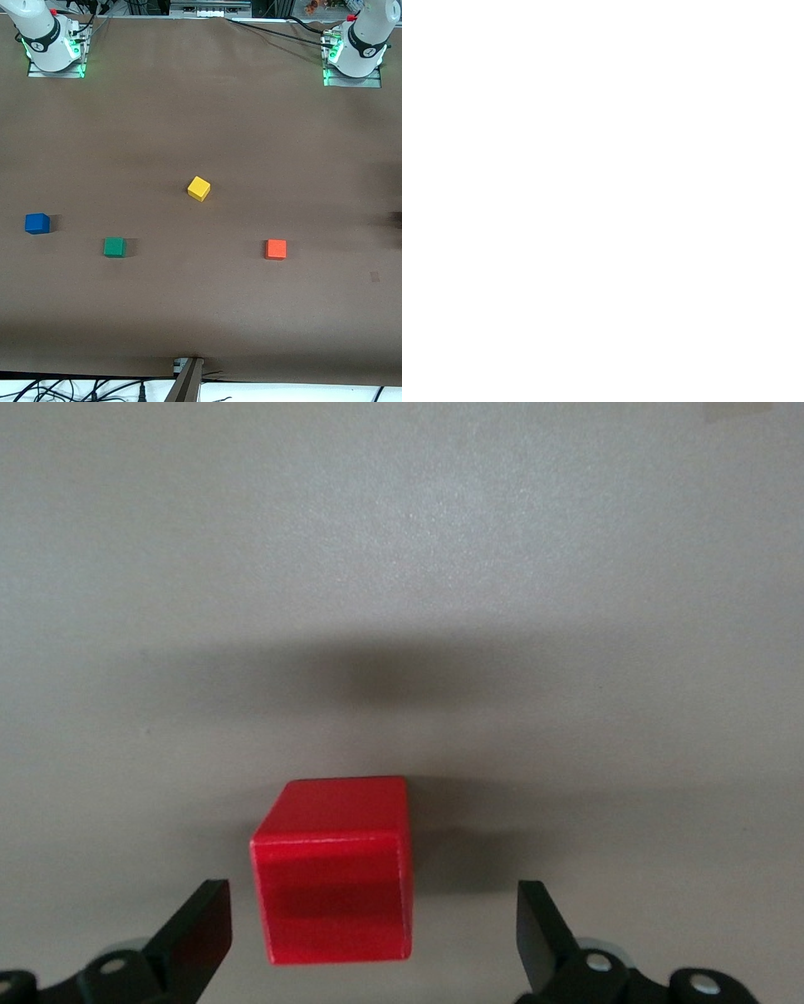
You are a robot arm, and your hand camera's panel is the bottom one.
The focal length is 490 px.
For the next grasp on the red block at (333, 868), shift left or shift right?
Going by the photo, left.
